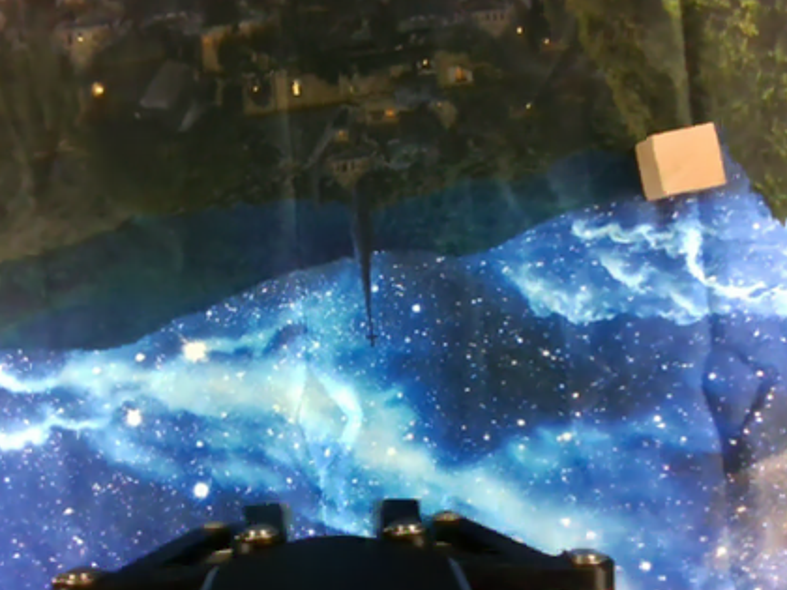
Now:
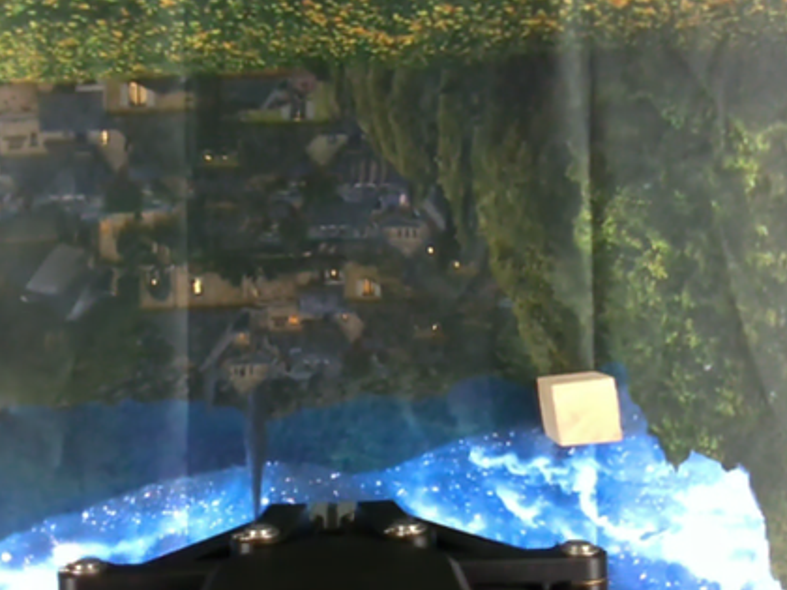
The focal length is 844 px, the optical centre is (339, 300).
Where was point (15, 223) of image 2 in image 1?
[125, 45]
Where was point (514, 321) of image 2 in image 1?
[608, 91]
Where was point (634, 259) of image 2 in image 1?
[724, 19]
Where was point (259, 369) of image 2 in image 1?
[360, 163]
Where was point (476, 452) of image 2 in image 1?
[578, 225]
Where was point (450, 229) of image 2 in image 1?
[537, 7]
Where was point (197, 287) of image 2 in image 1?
[296, 89]
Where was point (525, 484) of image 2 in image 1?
[630, 251]
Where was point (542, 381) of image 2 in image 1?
[641, 145]
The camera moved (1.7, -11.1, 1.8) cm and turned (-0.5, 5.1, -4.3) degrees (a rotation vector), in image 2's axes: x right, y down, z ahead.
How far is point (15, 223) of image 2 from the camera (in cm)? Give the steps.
In image 1: (125, 45)
Lens distortion: small
Corrected for the turn = (125, 45) rotated by (0.5, -5.1, 4.3) degrees = (63, 11)
Parallax in y = 11 - 223 = -212 px
Pixels from centre = 11 - 300 = -289 px
Depth = (focal length * move down - pixels from centre * move ahead) / parallax = (844 * (-11.1) - (-289) * 1.8) / (-212) = (-9368.4 - (-520.2)) / (-212) = -8848.2 / (-212) = 41.7 cm
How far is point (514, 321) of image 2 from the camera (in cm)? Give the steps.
In image 1: (608, 91)
Lens distortion: small
Corrected for the turn = (608, 91) rotated by (0.5, -5.1, 4.3) degrees = (543, 106)
Parallax in y = 106 - 321 = -215 px
Pixels from centre = 106 - 300 = -194 px
Depth = (focal length * move down - pixels from centre * move ahead) / parallax = (844 * (-11.1) - (-194) * 1.8) / (-215) = (-9368.4 - (-349.2)) / (-215) = -9019.2 / (-215) = 41.9 cm
